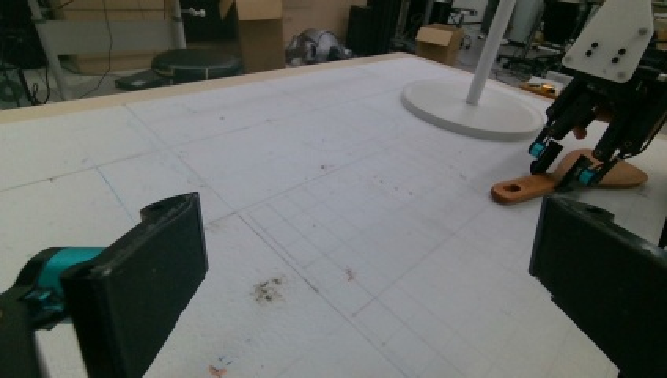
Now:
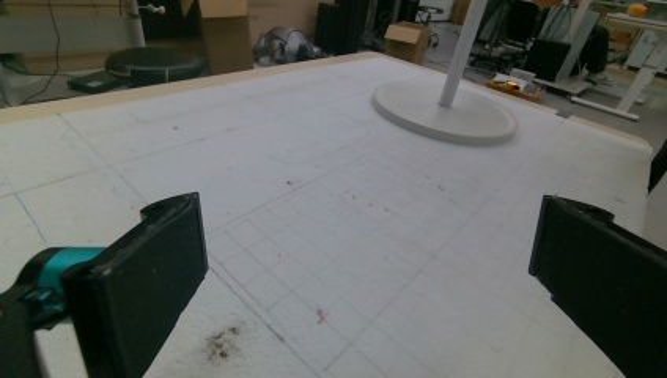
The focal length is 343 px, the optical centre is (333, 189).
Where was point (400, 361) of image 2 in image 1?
[418, 314]
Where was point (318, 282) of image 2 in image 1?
[348, 249]
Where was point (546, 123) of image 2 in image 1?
hidden
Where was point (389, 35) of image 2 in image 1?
[420, 37]
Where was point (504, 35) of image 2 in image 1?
[540, 37]
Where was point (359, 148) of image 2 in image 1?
[387, 140]
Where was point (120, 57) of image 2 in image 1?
[164, 58]
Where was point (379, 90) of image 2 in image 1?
[408, 88]
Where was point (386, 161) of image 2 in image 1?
[412, 152]
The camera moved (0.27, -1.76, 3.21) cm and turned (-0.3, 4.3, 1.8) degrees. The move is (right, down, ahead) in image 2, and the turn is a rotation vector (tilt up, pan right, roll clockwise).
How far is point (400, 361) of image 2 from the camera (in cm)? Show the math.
Match in image 1: (418, 314)
Lens distortion: small
With the camera's turn undone = (418, 314) rotated by (0.3, -4.3, -1.8) degrees = (395, 308)
Disparity in y = 308 - 361 = -53 px
Pixels from centre = 308 - 189 = 119 px
Depth = (focal length × move down - pixels from centre × move ahead) / disparity = (343 × (-1.76) - 119 × 3.21) / (-53) = (-603.68 - 381.99) / (-53) = -985.67 / (-53) = 18.6 cm
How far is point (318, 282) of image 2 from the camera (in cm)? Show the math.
Match in image 1: (348, 249)
Lens distortion: small
With the camera's turn undone = (348, 249) rotated by (0.3, -4.3, -1.8) degrees = (324, 247)
Disparity in y = 247 - 282 = -35 px
Pixels from centre = 247 - 189 = 58 px
Depth = (focal length × move down - pixels from centre × move ahead) / disparity = (343 × (-1.76) - 58 × 3.21) / (-35) = (-603.68 - 186.18) / (-35) = -789.86 / (-35) = 22.6 cm
